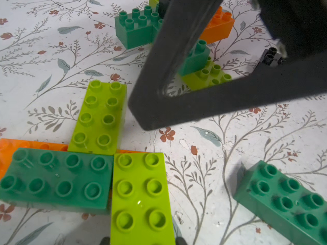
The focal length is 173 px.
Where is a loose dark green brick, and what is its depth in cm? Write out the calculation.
Pixel: (294, 209)
Opposite edges: (281, 234), (309, 190)
Apparent span = sqrt((309 - 281)^2 + (234 - 190)^2) = 52 px
True span: about 3.6 cm
Depth = focal length * true span / apparent span = 173 * 3.6 / 52 = 12.0 cm
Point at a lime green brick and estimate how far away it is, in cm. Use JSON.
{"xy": [143, 209], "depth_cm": 8.6}
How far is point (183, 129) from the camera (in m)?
0.165
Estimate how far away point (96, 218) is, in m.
0.127
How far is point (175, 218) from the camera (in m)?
0.129
